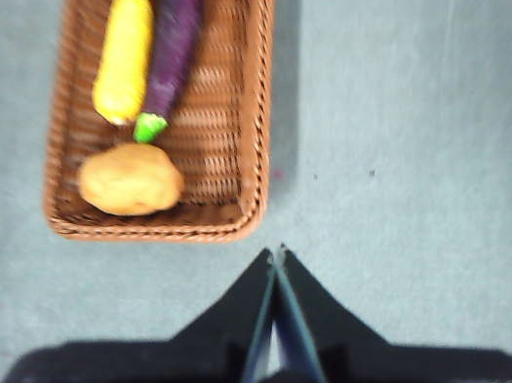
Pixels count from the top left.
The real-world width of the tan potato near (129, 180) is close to 9cm.
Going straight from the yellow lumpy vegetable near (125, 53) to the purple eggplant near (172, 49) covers 4cm.
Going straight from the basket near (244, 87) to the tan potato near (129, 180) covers 14cm.
